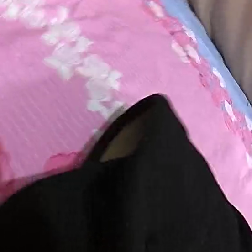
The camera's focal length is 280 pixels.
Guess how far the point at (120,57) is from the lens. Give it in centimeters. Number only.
23.3

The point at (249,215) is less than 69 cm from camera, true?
Yes.

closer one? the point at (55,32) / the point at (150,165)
point at (150,165)

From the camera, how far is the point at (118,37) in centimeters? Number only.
24.8

